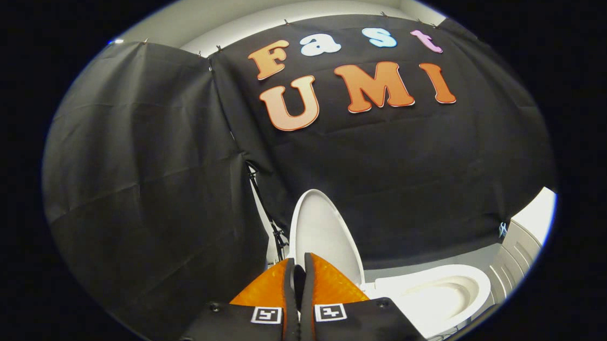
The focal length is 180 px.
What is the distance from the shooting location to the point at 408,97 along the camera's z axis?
0.788m

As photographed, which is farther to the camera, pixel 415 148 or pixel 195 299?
pixel 415 148

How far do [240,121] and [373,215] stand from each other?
1081 millimetres

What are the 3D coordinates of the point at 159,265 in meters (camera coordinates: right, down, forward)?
(-0.572, 0.410, 0.422)

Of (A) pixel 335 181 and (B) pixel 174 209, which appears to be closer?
(B) pixel 174 209

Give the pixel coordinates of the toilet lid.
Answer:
(323,231)

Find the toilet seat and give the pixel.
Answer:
(438, 297)

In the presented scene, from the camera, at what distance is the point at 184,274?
0.505 metres

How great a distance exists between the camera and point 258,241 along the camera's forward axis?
1.003m

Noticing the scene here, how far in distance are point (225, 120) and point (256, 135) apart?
23.6 centimetres

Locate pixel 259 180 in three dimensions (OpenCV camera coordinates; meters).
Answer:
(-0.302, 0.076, 1.203)

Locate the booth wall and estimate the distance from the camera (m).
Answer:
(380,169), 0.925 m

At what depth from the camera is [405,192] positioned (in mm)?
905

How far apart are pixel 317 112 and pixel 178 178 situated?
0.818 m

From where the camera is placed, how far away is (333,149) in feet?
3.228

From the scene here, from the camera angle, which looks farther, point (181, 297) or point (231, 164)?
point (231, 164)

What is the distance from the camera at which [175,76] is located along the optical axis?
69.8 cm

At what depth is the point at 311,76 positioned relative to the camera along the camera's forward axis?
0.911 metres

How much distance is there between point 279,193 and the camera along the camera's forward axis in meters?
1.256

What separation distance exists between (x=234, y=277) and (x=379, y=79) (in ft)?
4.865
